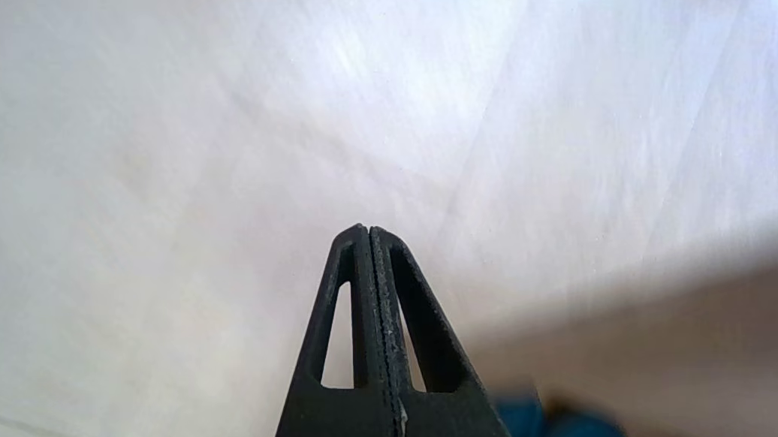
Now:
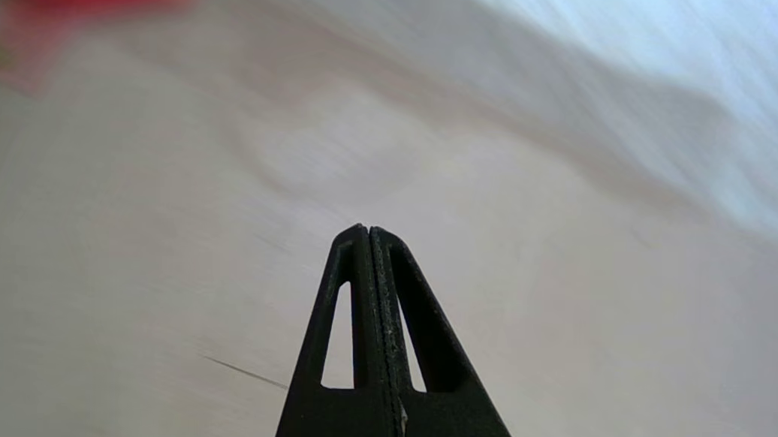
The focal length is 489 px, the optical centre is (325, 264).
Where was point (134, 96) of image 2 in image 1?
out of view
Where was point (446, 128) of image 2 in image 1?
out of view
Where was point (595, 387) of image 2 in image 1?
[601, 146]
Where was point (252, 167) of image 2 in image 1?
out of view
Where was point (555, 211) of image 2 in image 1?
out of view
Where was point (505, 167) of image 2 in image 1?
out of view
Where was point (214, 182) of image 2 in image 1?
out of view
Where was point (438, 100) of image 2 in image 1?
out of view
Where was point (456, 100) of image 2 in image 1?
out of view
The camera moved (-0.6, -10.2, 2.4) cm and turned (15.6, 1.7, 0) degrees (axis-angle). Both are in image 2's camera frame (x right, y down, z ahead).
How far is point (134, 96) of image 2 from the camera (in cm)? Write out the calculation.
Same point in image 1: out of view, so can't triangulate
Estimated depth ≈ 42.5 cm
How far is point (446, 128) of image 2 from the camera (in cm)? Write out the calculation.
Same point in image 1: out of view, so can't triangulate
Estimated depth ≈ 50.1 cm
